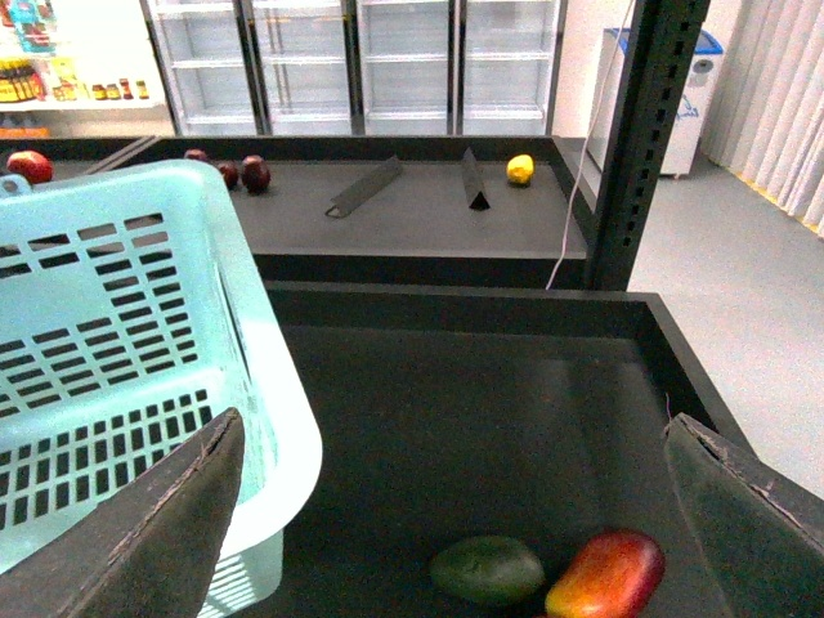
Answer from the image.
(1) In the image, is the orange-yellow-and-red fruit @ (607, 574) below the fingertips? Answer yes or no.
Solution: Yes.
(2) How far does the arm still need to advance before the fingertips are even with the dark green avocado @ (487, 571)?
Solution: 19.8 cm along the approach axis.
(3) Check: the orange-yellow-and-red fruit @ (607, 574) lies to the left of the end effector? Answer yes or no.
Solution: no
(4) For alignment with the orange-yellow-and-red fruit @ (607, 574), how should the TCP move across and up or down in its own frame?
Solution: Move the gripper 15.6 cm right and 33.6 cm down.
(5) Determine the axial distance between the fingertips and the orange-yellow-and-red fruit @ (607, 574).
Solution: Roughly 18.7 cm ahead of the tips.
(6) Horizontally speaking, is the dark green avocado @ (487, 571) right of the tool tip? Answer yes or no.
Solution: yes
